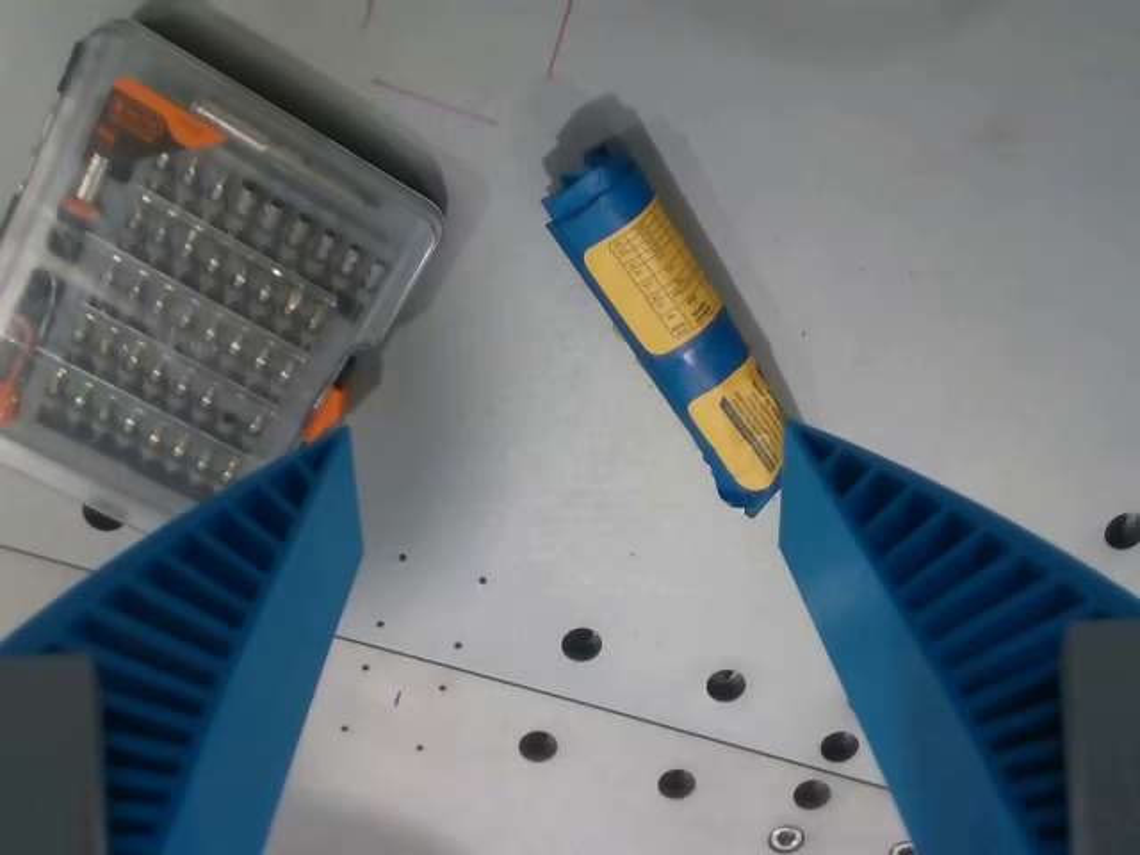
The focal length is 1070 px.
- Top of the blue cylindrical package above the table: 3 centimeters
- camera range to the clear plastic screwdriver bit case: 39 centimeters
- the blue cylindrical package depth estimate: 37 centimeters
